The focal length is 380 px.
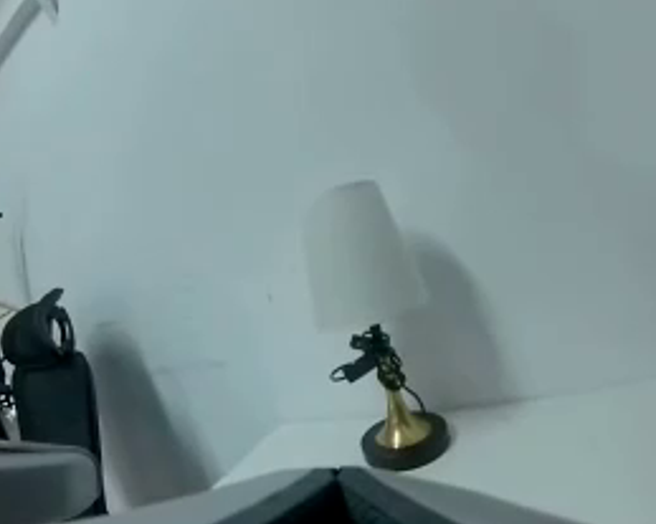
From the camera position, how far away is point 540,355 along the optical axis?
53.8 centimetres

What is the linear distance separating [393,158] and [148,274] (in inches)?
25.49

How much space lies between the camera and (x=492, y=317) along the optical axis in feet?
1.856

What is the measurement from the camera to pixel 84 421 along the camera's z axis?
2.270ft

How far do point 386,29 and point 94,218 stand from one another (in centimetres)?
87.8

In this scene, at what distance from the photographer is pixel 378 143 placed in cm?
61.6

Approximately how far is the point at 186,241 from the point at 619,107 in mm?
839

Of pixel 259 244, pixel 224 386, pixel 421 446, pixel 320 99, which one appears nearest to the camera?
pixel 421 446

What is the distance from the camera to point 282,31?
66.7 centimetres

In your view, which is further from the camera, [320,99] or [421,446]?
[320,99]

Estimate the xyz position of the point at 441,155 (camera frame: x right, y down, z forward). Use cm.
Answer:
(17.8, -16.7, 57.5)

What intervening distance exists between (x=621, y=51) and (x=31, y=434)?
1501mm

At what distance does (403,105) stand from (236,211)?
0.377 m

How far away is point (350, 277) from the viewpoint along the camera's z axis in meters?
0.466

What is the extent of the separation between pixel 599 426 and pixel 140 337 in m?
0.989

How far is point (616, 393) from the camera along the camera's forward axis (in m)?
0.470

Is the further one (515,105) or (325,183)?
(325,183)

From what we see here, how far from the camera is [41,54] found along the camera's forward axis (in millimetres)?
1063

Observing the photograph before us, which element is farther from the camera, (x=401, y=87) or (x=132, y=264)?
(x=132, y=264)

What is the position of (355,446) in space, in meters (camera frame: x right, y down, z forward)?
(0.045, 0.299, 0.580)

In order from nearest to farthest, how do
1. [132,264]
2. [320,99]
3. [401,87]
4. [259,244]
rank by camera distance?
[401,87] < [320,99] < [259,244] < [132,264]

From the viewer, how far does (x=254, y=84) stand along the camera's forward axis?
704 mm

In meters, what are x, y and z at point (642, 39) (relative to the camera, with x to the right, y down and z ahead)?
(0.458, -0.330, 0.422)
